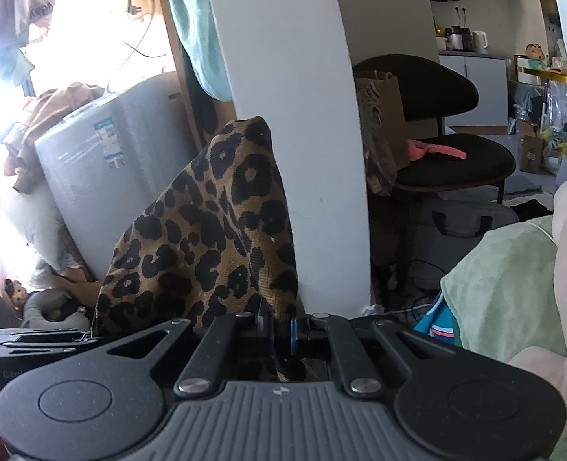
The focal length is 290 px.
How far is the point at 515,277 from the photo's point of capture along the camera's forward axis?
11.25 inches

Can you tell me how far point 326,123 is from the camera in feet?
1.747

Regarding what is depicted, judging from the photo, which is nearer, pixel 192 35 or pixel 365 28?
pixel 192 35

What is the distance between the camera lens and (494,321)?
290 millimetres

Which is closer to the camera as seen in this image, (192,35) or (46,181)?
(192,35)

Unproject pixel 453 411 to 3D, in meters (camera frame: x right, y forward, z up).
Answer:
(0.034, 0.042, -0.036)

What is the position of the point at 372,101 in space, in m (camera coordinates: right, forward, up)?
(0.197, 0.579, 0.284)

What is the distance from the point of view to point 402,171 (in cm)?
68.8

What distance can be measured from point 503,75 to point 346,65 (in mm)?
2583

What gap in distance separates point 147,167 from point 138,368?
797mm

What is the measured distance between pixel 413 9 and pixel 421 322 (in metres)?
1.074

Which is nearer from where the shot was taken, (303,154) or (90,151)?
(303,154)

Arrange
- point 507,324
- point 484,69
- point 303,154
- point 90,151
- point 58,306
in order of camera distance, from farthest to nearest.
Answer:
point 484,69, point 58,306, point 90,151, point 303,154, point 507,324

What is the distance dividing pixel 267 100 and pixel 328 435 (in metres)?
0.554

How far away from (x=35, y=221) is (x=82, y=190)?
264 millimetres

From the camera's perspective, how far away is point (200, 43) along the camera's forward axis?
24.54 inches

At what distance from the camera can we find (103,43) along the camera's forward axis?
81.2 centimetres

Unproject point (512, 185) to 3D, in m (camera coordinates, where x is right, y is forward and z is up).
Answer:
(1.412, 1.369, 0.279)

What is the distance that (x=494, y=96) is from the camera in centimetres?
194.1

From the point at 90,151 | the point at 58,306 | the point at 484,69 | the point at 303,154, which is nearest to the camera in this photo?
the point at 303,154

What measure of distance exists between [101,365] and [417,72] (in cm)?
116.0

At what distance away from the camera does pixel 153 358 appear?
0.062 m

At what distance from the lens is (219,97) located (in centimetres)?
75.9
